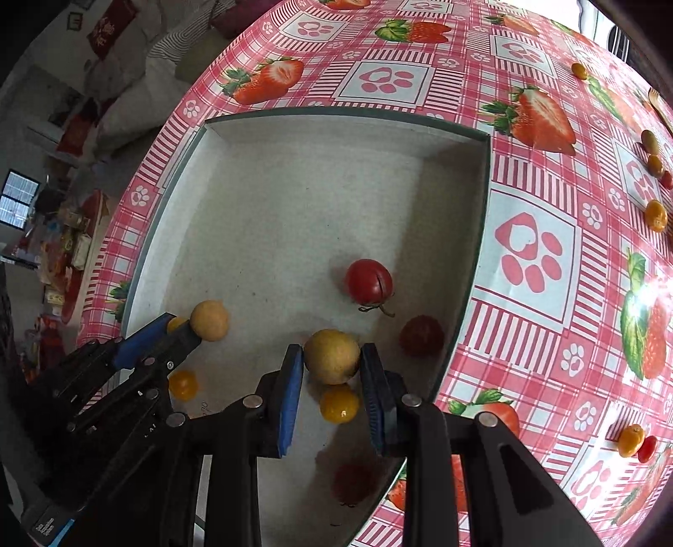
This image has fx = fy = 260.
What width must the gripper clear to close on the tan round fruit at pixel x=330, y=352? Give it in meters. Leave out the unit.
0.025
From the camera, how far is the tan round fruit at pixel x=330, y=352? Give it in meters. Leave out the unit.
0.110
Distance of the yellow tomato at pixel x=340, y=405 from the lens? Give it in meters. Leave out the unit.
0.113
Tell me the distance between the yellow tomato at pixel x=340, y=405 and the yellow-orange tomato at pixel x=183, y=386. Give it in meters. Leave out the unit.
0.108
